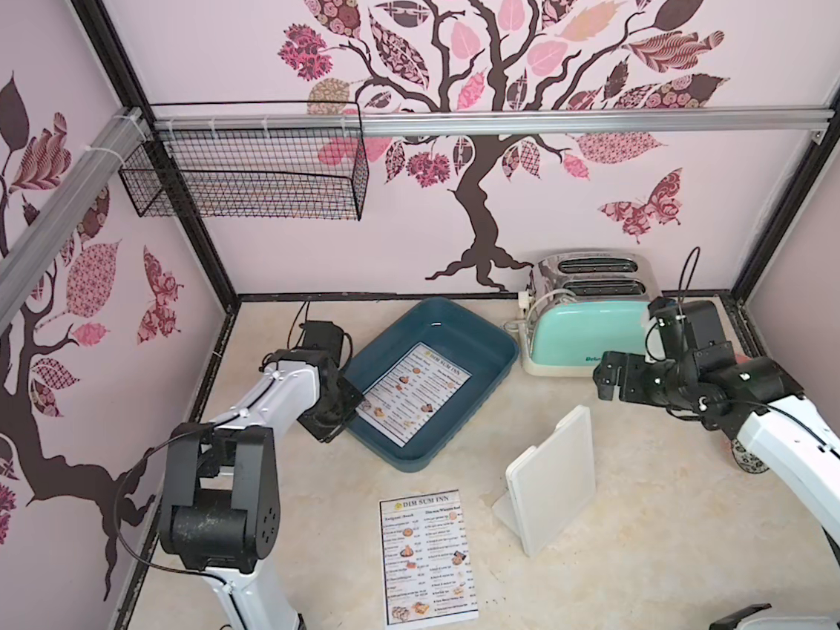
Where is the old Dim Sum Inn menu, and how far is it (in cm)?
(426, 553), 87.1 cm
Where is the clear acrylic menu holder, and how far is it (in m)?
(550, 484), 0.755 m
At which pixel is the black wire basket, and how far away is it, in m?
(243, 163), 0.967 m
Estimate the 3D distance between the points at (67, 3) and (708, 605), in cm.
129.4
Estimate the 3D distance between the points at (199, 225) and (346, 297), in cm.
33.8
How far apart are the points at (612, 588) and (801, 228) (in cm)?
80.3
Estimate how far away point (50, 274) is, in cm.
73.6
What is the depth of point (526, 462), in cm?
74.4
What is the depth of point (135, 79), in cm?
87.2
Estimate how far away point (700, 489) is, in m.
0.94
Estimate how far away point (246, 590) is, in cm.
54.2
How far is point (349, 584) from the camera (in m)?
0.84
